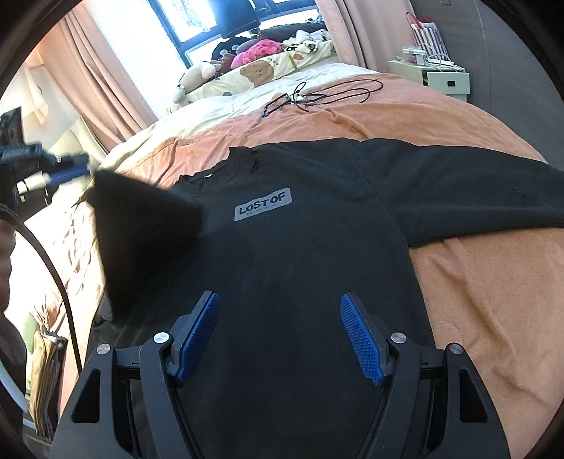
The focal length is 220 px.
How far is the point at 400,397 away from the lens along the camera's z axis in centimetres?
4.6

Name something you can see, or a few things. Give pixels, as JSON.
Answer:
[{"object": "cable", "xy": [50, 267]}, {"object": "white nightstand", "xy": [434, 76]}, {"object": "black T-shirt", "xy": [300, 247]}, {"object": "orange blanket", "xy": [476, 282]}]
